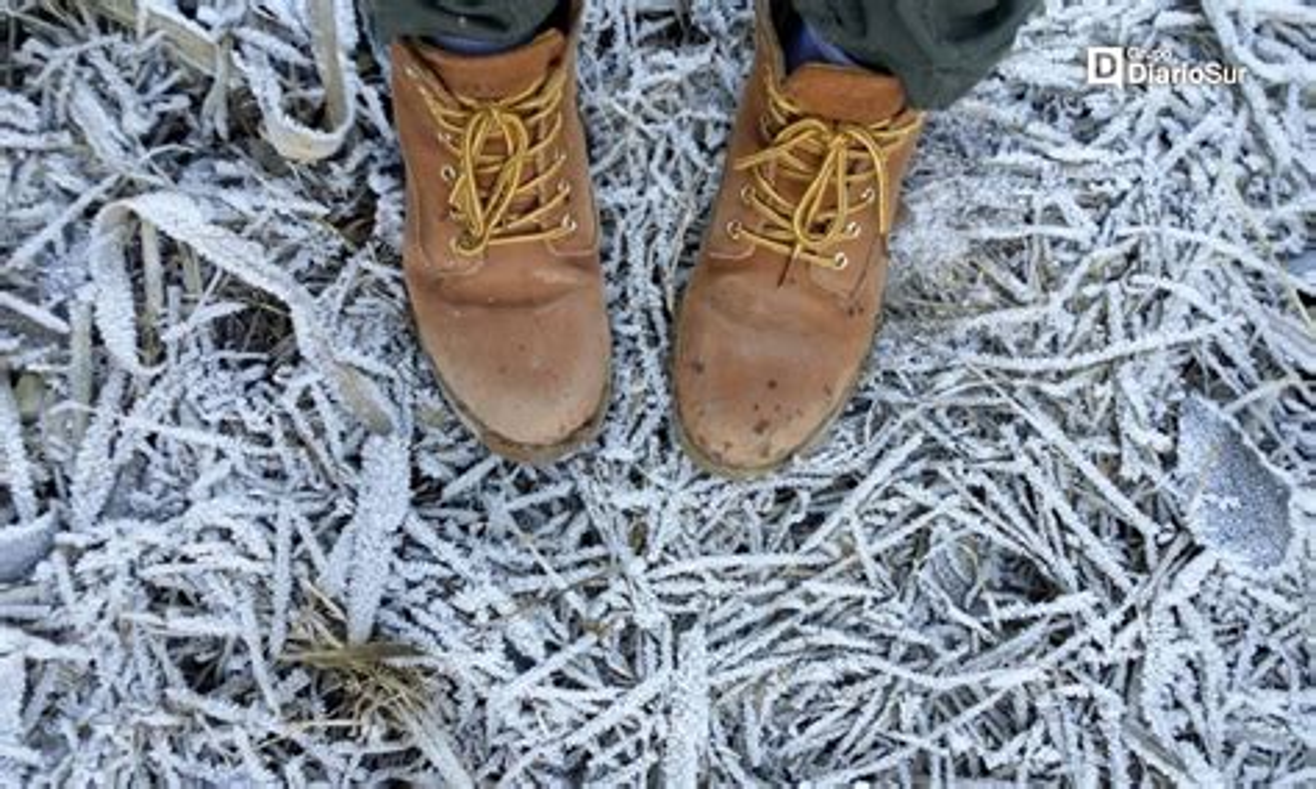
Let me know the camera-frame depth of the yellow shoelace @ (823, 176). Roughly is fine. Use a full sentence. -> The yellow shoelace @ (823, 176) has a depth from the camera of 1.46 m.
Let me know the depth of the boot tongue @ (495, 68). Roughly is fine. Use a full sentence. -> The boot tongue @ (495, 68) has a depth from the camera of 1.38 m.
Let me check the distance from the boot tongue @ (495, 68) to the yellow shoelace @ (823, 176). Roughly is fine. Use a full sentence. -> The straight-line distance between the boot tongue @ (495, 68) and the yellow shoelace @ (823, 176) is 0.20 m.
